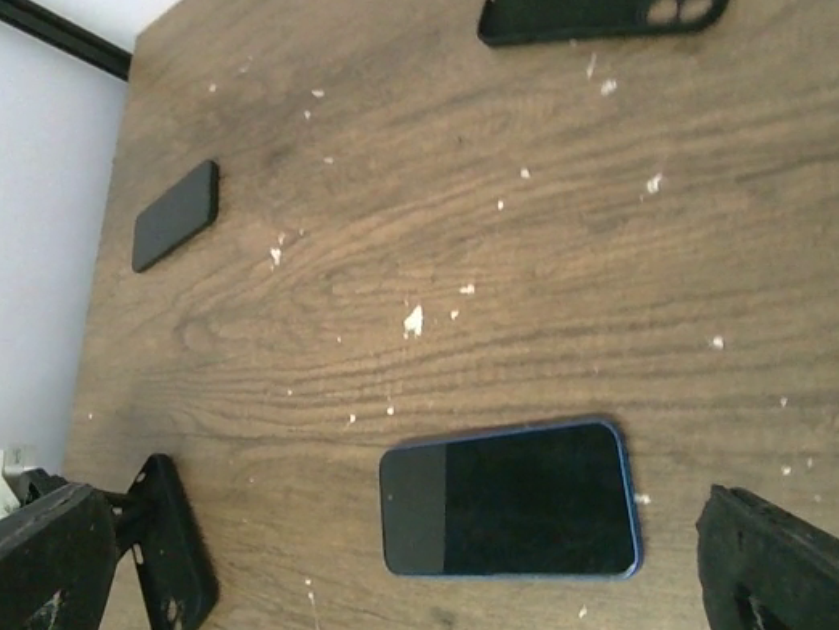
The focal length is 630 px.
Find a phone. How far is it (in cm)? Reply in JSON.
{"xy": [532, 500], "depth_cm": 30.9}
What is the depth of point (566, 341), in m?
0.325
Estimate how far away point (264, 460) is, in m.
0.462
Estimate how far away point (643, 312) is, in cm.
30.2
